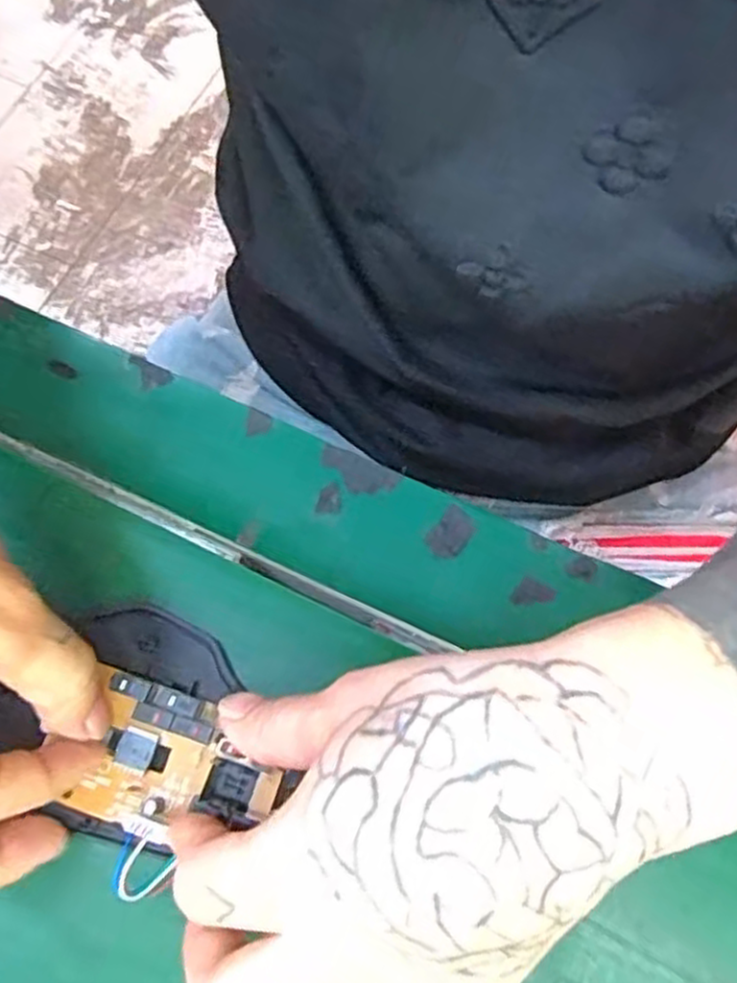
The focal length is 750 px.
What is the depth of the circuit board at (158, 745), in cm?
24.1
